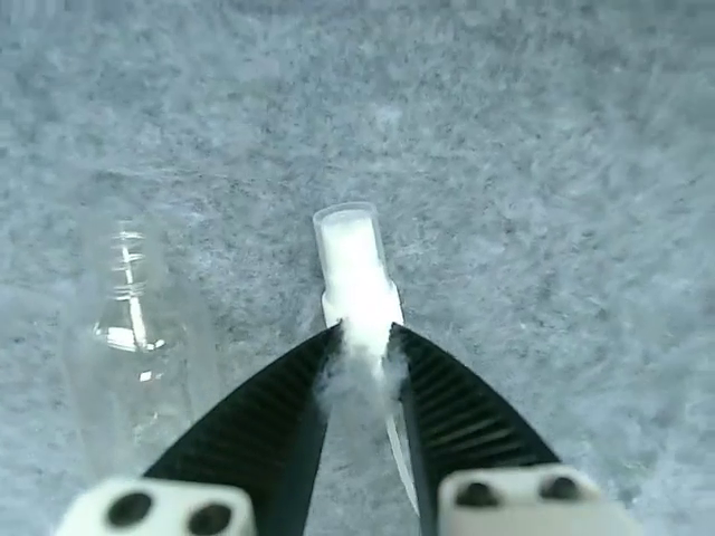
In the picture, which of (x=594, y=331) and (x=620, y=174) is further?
(x=594, y=331)

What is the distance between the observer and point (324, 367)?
4.20 inches

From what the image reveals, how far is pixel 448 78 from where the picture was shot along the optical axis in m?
0.134

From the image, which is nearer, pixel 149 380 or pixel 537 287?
pixel 537 287

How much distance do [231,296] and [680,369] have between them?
15.0 cm

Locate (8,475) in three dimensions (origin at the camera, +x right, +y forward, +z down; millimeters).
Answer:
(-145, 208, 87)

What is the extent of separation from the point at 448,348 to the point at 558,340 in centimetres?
3.5

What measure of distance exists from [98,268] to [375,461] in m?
0.120

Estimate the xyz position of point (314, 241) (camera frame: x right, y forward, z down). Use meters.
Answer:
(-0.013, 0.155, -0.008)

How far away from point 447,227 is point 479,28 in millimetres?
54

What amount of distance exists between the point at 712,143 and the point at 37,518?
0.287 m

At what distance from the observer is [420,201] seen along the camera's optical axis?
149mm

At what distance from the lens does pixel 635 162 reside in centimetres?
14.0

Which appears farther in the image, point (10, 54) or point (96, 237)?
point (96, 237)

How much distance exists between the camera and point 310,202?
5.93 inches

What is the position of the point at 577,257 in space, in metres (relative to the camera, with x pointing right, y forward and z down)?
(0.066, 0.153, -0.003)

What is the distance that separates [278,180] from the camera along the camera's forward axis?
0.487 ft

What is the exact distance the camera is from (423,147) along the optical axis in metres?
0.142

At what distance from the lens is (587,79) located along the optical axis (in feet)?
0.435

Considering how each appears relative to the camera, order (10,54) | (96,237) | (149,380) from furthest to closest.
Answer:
(149,380)
(96,237)
(10,54)

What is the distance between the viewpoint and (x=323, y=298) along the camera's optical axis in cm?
15.8

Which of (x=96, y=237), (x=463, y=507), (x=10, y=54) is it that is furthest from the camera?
(x=96, y=237)

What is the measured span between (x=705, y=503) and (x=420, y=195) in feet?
0.542
